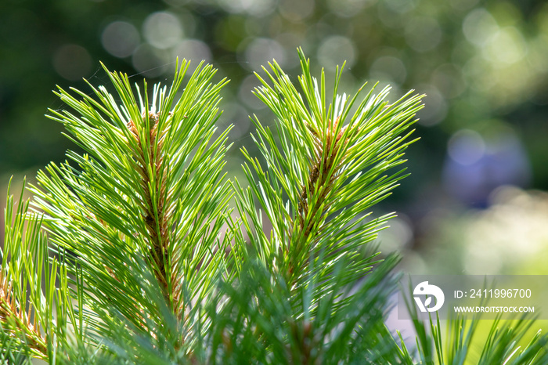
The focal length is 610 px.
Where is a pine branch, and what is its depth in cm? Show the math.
Pixel: (142, 197)
Opposite edges: (135, 327), (146, 87)
Apparent size = sqrt((146 - 135)**2 + (327 - 87)**2) = 240 px
Actual size ~ 18.0 cm
Distance from the camera = focal length * actual size / apparent size = 610 * 18.0 / 240 = 45.8 cm
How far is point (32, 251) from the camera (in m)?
0.454
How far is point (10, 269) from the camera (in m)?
0.455
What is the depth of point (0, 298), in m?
0.455
